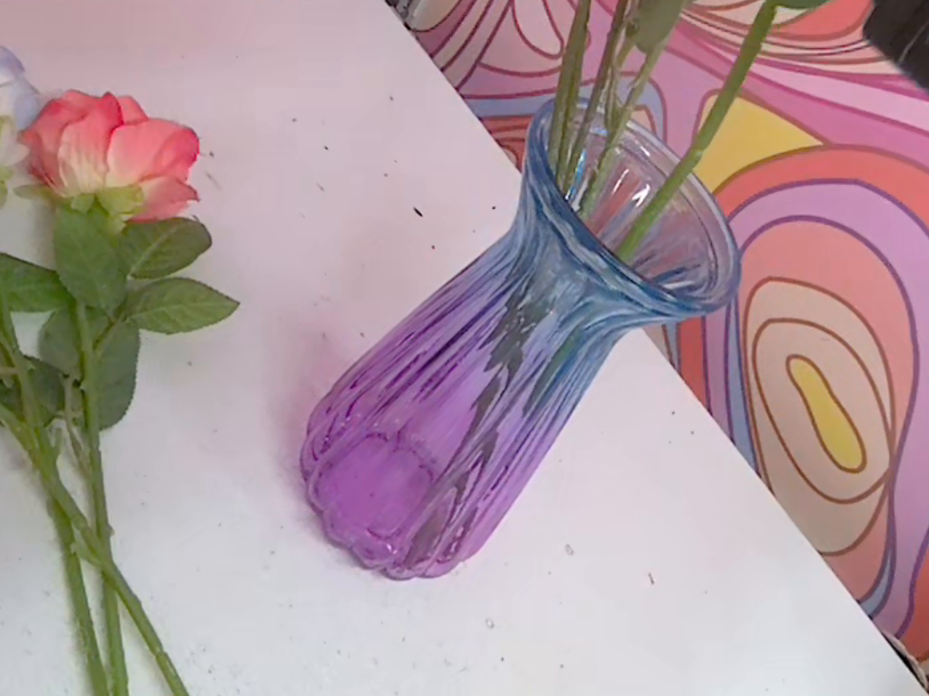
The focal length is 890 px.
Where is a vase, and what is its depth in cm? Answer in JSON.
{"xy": [479, 378], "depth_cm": 37.3}
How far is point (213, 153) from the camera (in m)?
0.556
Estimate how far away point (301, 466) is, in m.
0.441
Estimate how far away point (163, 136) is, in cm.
45.5
